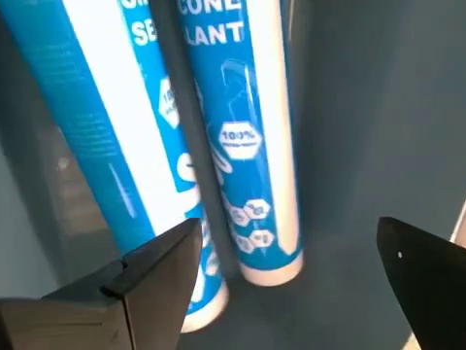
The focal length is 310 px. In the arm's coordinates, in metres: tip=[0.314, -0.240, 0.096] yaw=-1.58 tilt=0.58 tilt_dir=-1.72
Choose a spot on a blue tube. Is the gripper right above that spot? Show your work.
Blue tube: pixel (86, 39)
Going straight down, the gripper lands at: (213, 164)
Offset right in the picture ≈ -0.048 m
Offset up in the picture ≈ 0.061 m
Picture right, in the arm's axes = (cos(yaw), sin(yaw)) = (cos(-1.58), sin(-1.58)) = (-0.009, -1.000)
Picture up, in the arm's axes = (-sin(yaw), cos(yaw)) = (1.000, -0.009)
Move = offset right * picture right + offset up * picture up = -0.048 * (-0.009, -1.000) + 0.061 * (1.000, -0.009) = (0.061, 0.047) m
New position = tip + move = (0.314, -0.240) + (0.061, 0.047) = (0.375, -0.193) m
Length of the move = sqrt(0.061^2 + 0.047^2) = 0.077 m
Lined up (within 0.02 m)? 0.077 >= 0.02, so no
